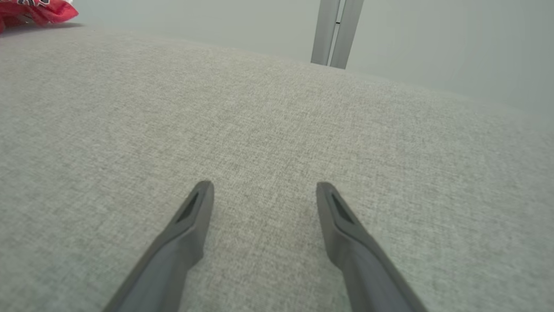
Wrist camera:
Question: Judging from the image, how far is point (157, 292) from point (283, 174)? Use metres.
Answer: 0.078 m.

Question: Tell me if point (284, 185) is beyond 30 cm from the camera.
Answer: No.

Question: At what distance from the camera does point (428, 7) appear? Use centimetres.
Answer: 46.9 cm.

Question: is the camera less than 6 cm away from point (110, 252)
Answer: No.

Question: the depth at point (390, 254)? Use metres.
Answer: 0.098 m.

